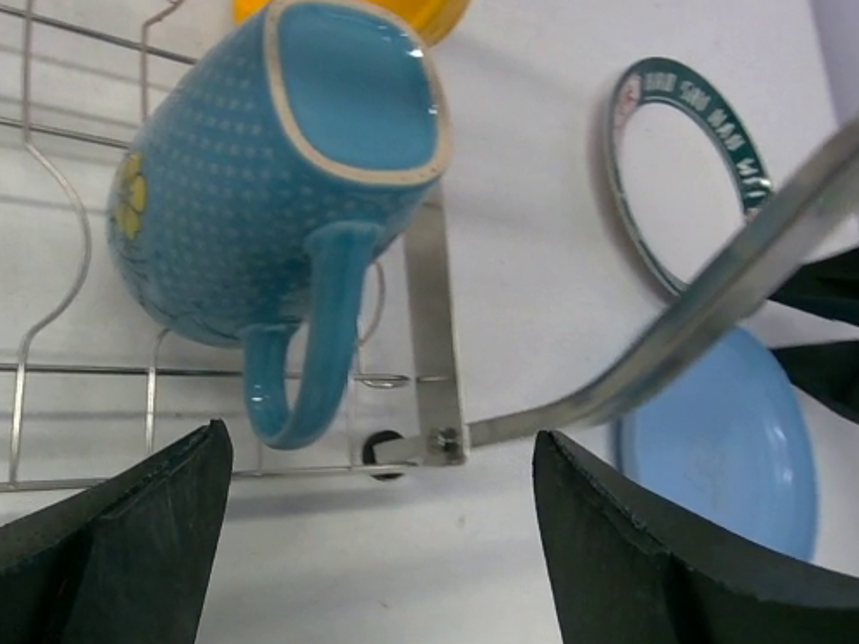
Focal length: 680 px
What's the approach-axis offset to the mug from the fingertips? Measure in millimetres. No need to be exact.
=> Roughly 53 mm
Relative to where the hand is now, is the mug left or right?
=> Left
